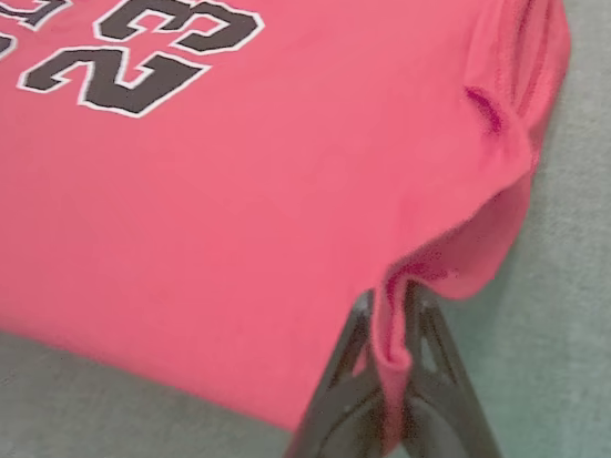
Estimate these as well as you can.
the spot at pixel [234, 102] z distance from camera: 220 mm
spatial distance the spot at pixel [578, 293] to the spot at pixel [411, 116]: 84 mm
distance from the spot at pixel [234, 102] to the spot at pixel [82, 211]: 68 mm
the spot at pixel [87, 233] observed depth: 193 mm
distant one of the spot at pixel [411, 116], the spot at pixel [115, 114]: The spot at pixel [115, 114]
